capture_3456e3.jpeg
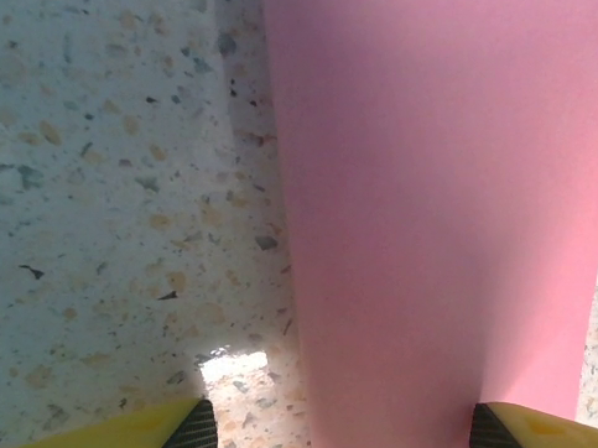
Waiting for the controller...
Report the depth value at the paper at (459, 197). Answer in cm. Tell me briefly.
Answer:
Around 9.6 cm.
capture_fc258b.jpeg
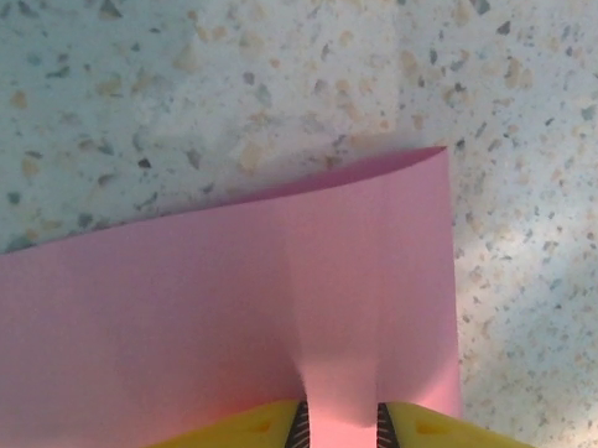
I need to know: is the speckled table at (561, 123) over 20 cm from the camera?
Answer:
No.
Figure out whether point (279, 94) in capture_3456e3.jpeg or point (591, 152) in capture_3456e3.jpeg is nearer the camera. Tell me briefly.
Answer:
Point (279, 94) in capture_3456e3.jpeg, I think.
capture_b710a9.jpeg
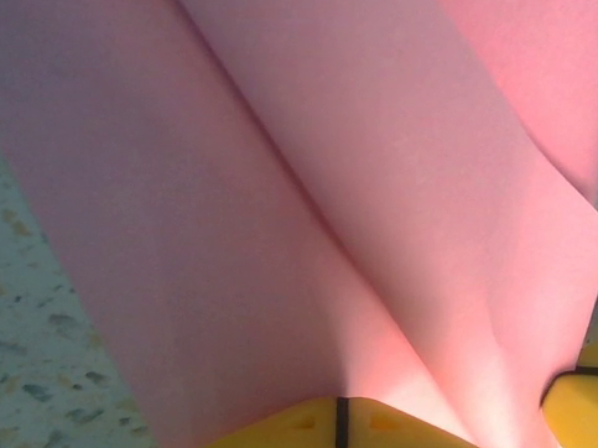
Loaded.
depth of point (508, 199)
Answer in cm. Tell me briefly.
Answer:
Close to 8.4 cm.
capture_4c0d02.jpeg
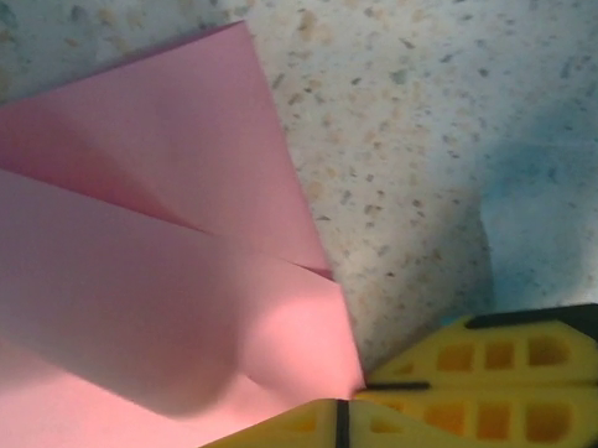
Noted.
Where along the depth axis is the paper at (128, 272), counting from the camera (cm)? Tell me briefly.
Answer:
Roughly 9.2 cm.
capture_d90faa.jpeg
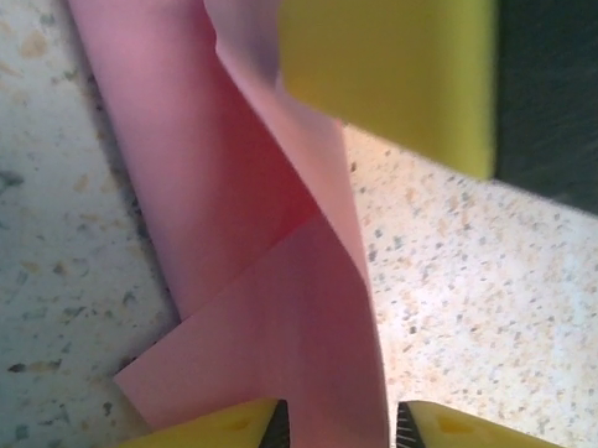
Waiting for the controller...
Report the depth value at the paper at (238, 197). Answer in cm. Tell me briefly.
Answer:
Estimated at 9.9 cm.
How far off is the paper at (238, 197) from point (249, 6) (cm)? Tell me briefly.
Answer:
Looks like 3.7 cm.
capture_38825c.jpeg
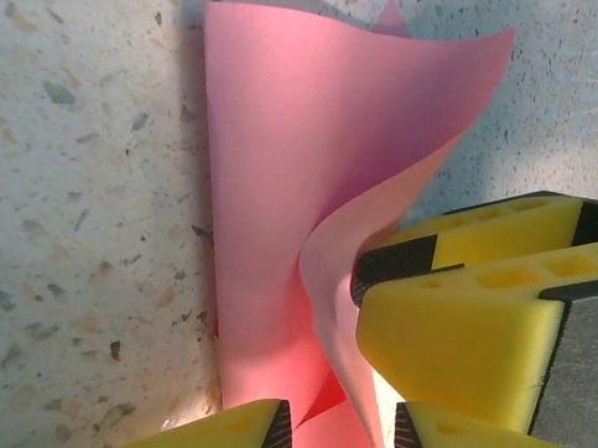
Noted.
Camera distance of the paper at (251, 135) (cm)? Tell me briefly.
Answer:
Roughly 9.6 cm from the viewpoint.
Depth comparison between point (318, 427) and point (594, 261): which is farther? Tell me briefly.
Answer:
Farther: point (318, 427)
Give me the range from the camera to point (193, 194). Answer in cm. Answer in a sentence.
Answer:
The camera is 9.2 cm from point (193, 194).
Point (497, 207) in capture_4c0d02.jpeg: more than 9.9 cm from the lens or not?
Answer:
Yes.
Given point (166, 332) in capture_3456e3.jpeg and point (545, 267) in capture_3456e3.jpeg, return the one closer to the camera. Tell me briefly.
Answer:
point (166, 332) in capture_3456e3.jpeg
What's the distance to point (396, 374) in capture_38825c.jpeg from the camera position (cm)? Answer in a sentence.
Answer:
It's 9.3 cm away.
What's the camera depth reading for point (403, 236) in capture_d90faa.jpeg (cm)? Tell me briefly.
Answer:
Somewhere near 13.0 cm.
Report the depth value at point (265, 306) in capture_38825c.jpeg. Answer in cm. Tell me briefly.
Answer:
About 10.4 cm.
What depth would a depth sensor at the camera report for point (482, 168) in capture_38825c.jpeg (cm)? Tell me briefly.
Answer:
Roughly 18.4 cm from the viewpoint.
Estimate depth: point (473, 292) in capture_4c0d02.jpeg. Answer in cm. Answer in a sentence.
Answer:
It's roughly 14.9 cm from the lens.
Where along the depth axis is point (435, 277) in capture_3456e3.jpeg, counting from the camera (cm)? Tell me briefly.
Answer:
Estimated at 9.9 cm.
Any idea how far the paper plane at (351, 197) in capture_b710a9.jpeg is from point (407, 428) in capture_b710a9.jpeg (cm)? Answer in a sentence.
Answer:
It's about 3.7 cm.
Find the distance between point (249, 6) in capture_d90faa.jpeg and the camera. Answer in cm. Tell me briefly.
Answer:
9.6 cm or so.
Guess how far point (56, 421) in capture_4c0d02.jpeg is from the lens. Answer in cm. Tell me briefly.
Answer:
Somewhere near 9.8 cm.
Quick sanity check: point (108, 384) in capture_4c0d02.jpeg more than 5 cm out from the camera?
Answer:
Yes.
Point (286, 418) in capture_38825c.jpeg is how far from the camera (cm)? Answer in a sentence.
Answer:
I'd estimate 8.6 cm.
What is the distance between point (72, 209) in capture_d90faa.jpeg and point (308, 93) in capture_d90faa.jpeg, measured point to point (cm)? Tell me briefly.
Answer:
Somewhere around 4.3 cm.
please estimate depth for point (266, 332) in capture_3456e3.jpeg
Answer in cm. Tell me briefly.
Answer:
9.6 cm.
